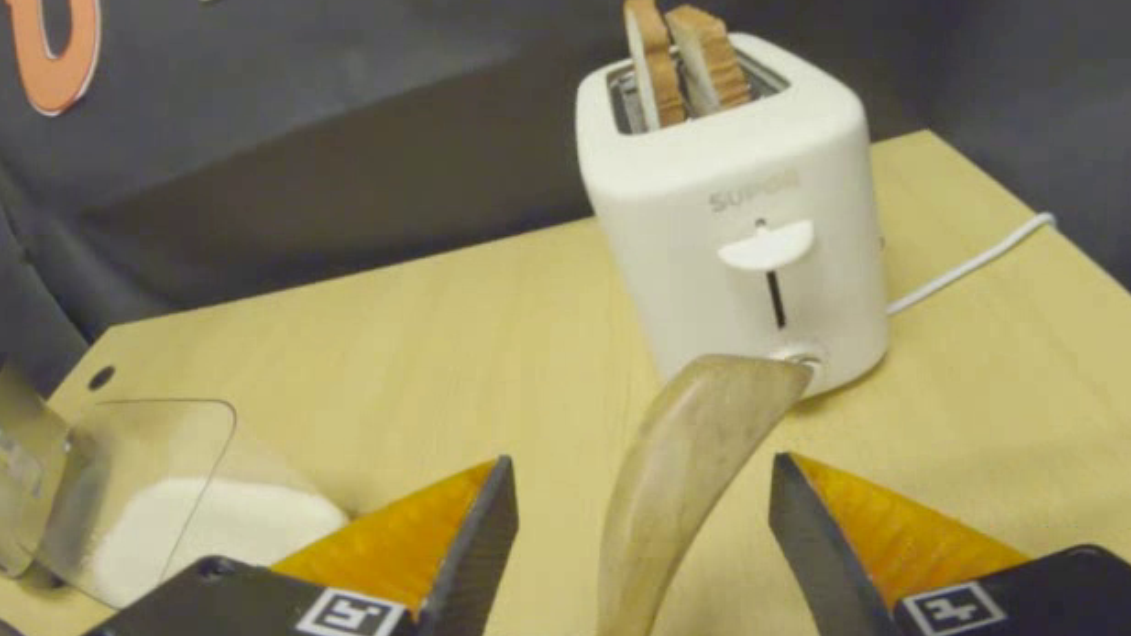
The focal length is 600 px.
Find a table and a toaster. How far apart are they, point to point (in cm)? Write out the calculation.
Table: at (1078, 446), depth: about 20.6 cm
Toaster: at (739, 219), depth: about 23.9 cm
Difference across the image: about 20.3 cm
Depth difference = 23.9 - 20.6 = 3.3 cm
Straight-line distance = sqrt(difference across the image^2 + depth difference^2) = sqrt(20.3^2 + 3.3^2) = 20.6 cm
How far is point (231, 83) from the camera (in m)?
0.472
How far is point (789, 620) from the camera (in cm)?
19.2
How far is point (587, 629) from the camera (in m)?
0.211
